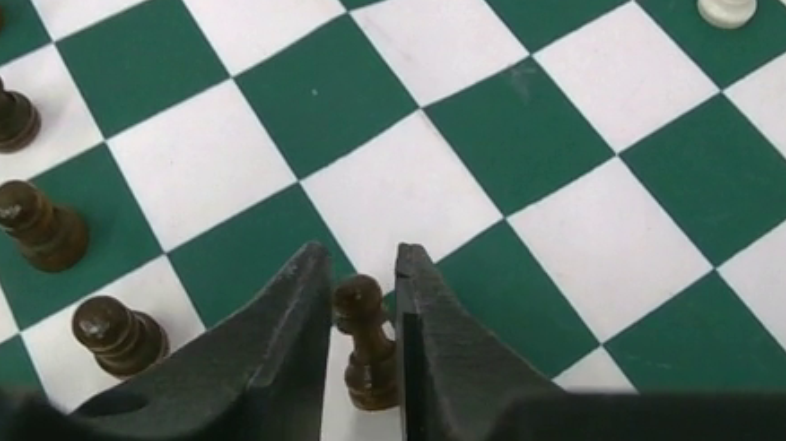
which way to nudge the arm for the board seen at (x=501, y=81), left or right Right.
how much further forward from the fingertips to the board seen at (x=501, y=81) Roughly 74 millimetres.
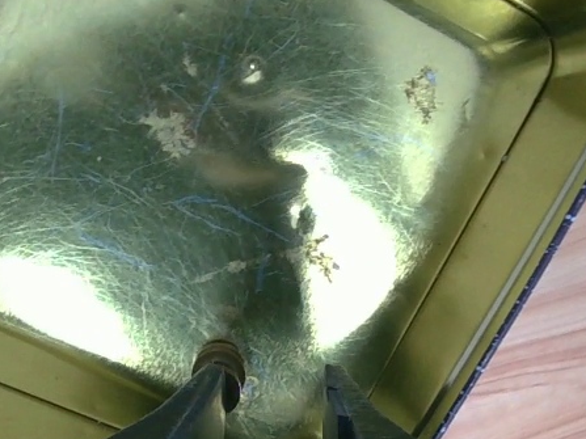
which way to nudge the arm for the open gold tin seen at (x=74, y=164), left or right Left.
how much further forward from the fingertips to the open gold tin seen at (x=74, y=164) Roughly 55 millimetres.
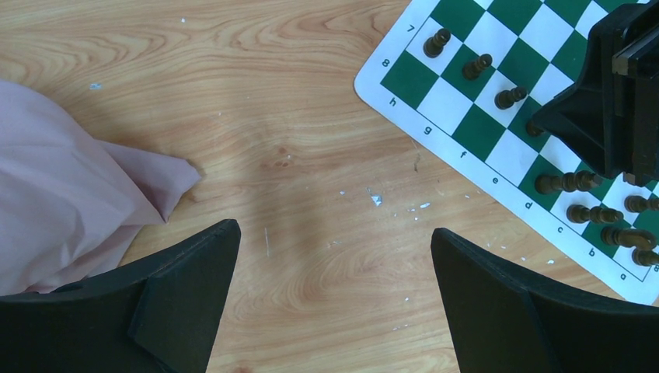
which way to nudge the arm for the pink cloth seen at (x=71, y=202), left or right Left.
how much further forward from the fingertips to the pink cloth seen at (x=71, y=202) Roughly 19 millimetres.
